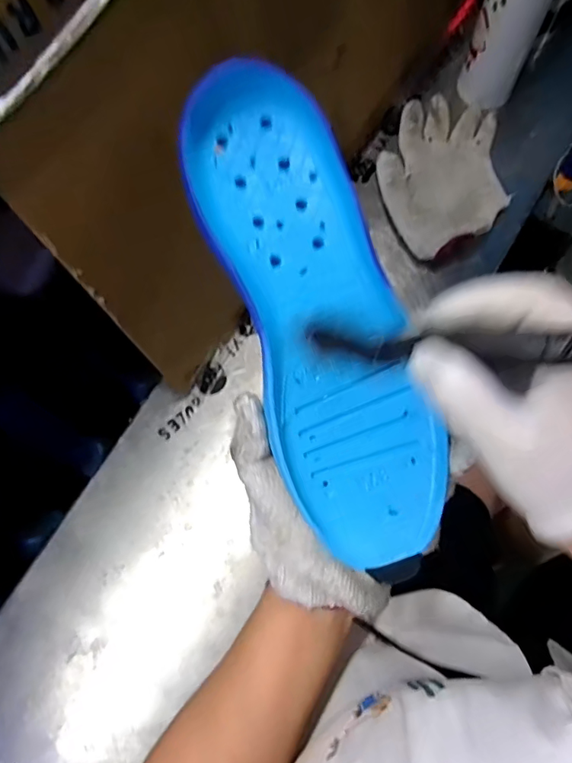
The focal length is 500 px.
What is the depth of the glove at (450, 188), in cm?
54.4
